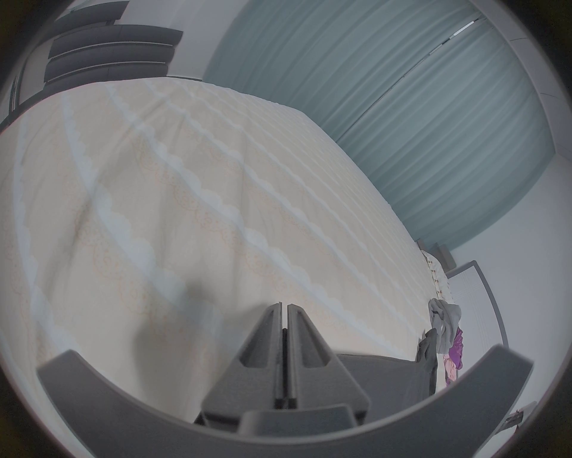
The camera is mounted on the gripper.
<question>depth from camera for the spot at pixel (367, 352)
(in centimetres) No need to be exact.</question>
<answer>approx. 15 cm</answer>
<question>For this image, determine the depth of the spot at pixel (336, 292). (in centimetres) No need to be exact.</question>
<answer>approx. 17 cm</answer>
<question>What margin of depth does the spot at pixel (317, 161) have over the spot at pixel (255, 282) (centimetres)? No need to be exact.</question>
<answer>approx. 28 cm</answer>
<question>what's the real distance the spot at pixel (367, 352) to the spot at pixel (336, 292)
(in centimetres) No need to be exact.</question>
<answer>approx. 9 cm</answer>
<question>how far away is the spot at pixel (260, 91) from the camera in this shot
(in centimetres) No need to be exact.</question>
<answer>approx. 119 cm</answer>
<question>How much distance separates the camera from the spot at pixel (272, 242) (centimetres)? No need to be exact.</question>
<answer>approx. 15 cm</answer>
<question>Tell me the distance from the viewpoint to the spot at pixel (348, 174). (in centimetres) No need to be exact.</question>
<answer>approx. 58 cm</answer>
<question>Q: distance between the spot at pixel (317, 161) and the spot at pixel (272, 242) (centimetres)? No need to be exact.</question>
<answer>approx. 33 cm</answer>
